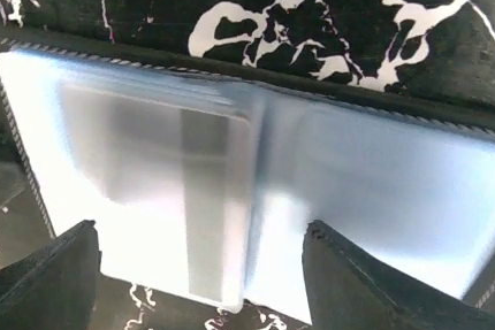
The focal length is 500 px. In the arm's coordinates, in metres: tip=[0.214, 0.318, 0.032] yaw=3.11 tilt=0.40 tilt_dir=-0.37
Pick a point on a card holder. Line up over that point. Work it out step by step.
Card holder: at (203, 152)
Going straight down, the gripper lands at: (212, 204)
Offset right in the image ≈ -0.004 m
Offset up in the image ≈ 0.021 m
Image right, in the arm's axes = (cos(yaw), sin(yaw)) = (cos(3.11), sin(3.11)) = (-1.000, 0.032)
Image up, in the arm's axes = (-sin(yaw), cos(yaw)) = (-0.032, -1.000)
Move = offset right × image right + offset up × image up = -0.004 × (-1.000, 0.032) + 0.021 × (-0.032, -1.000) = (0.003, -0.021) m
Goal = tip + move = (0.214, 0.318) + (0.003, -0.021) = (0.217, 0.297) m
Length of the move = √(0.003² + (-0.021)²) = 0.021 m
Lined up before moving (within 0.02 m)? 0.021 ≥ 0.02, so no
